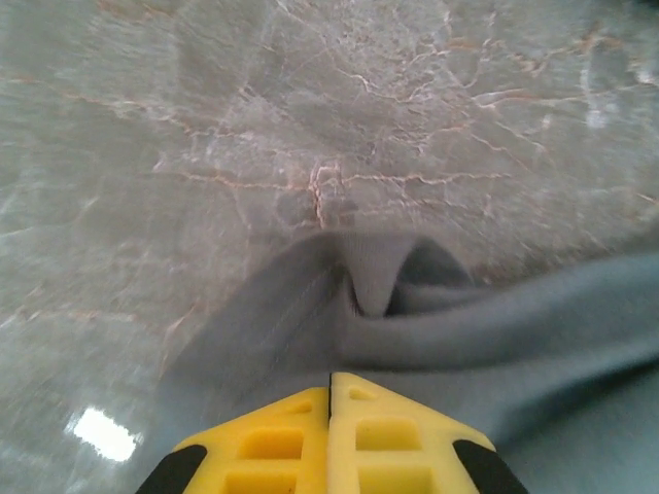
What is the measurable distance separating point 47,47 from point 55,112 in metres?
0.017

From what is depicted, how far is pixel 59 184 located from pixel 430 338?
109 millimetres

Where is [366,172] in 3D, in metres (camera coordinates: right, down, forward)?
(0.012, -0.021, 0.114)

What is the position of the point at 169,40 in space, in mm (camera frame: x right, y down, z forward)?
(-42, -56, 109)

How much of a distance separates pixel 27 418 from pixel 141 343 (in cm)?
3.8

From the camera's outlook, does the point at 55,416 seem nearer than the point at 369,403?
No

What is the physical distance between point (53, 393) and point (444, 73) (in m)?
0.142

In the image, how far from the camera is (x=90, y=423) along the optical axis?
11.2cm

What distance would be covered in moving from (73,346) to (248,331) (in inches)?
1.91

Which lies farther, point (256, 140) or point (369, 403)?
point (256, 140)

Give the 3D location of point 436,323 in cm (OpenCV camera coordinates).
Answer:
(3.0, 2.0, 10.9)

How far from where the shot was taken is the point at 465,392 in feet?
0.346

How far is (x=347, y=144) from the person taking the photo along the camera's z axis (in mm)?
113

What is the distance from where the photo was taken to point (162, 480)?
0.184 ft

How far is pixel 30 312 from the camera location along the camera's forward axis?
11.0 cm

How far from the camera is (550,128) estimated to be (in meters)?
0.116

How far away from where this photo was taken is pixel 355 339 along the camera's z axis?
0.111m

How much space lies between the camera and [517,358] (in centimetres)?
10.9

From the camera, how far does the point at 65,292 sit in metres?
0.110

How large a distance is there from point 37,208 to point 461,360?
122mm

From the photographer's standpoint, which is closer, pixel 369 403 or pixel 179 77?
pixel 369 403
